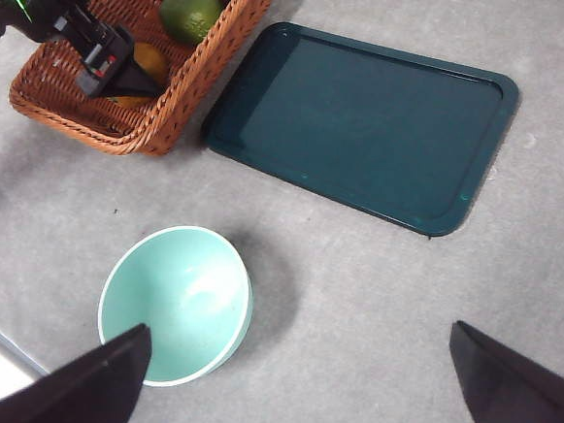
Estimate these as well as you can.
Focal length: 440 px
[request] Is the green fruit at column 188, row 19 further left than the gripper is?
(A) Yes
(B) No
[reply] A
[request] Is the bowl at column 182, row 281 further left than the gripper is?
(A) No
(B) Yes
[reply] B
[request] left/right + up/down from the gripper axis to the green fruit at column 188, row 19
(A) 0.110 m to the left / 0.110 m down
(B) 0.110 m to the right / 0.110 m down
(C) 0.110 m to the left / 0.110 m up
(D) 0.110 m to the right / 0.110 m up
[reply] C
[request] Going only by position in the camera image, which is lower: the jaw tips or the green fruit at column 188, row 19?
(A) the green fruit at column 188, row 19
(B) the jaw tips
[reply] B
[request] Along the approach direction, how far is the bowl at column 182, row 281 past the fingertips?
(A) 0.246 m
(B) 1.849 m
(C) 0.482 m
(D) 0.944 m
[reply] A
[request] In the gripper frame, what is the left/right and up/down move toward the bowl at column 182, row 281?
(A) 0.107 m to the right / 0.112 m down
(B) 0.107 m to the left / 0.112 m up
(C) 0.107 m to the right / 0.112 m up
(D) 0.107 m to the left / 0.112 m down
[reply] D
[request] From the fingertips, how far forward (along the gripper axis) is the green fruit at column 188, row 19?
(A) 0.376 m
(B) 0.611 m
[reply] A
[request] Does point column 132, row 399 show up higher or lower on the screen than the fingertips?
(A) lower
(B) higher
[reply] A
